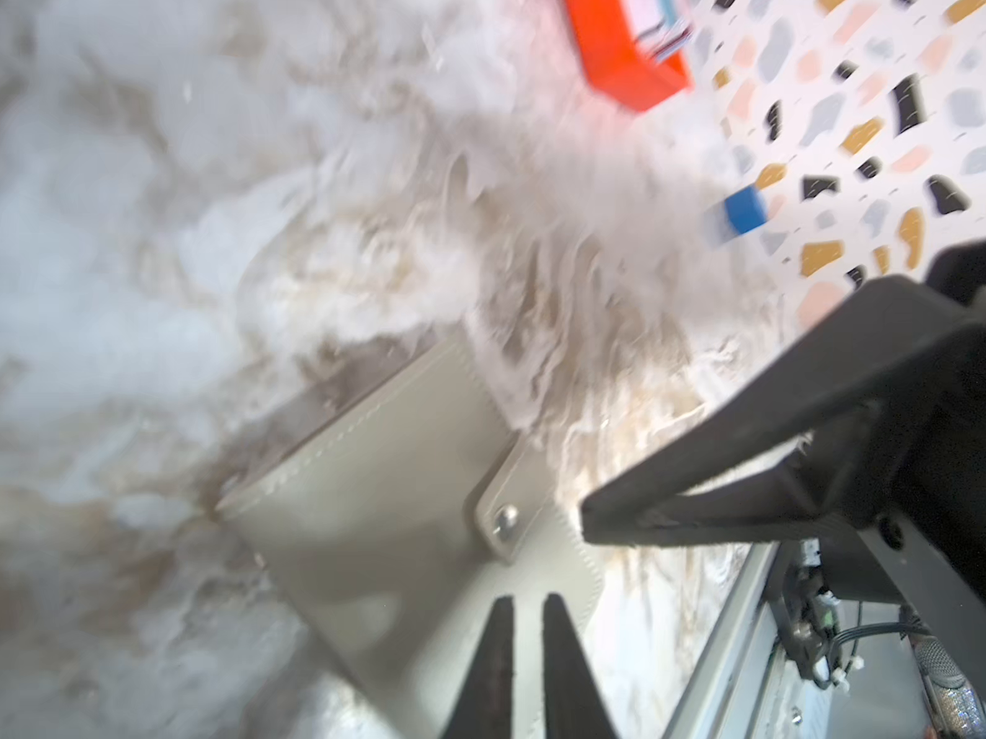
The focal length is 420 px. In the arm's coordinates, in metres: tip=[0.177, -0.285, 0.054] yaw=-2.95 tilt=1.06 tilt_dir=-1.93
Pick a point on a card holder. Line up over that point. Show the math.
Card holder: pixel (377, 510)
Where the gripper would land: (448, 617)
Offset right in the image ≈ -0.024 m
Offset up in the image ≈ 0.024 m
Image right, in the arm's axes = (cos(yaw), sin(yaw)) = (cos(-2.95), sin(-2.95)) = (-0.982, -0.190)
Image up, in the arm's axes = (-sin(yaw), cos(yaw)) = (0.190, -0.982)
Move = offset right × image right + offset up × image up = -0.024 × (-0.982, -0.190) + 0.024 × (0.190, -0.982) = (0.028, -0.019) m
Goal = tip + move = (0.177, -0.285) + (0.028, -0.019) = (0.205, -0.304) m
Distance to move = √(0.028² + (-0.019)²) = 0.034 m
Lined up before moving (within 0.02 m)? 0.034 ≥ 0.02, so no
